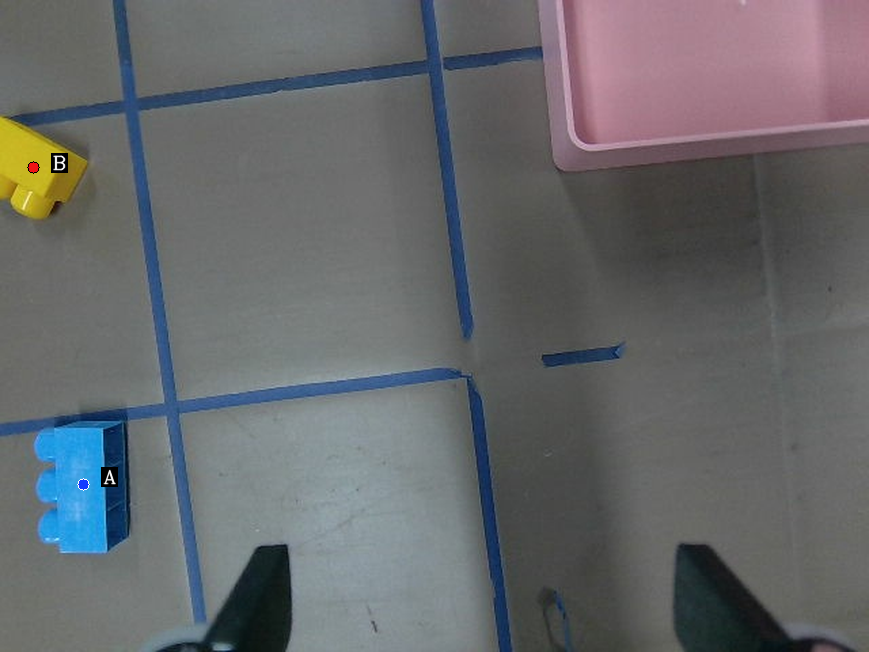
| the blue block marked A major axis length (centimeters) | 9.9 |
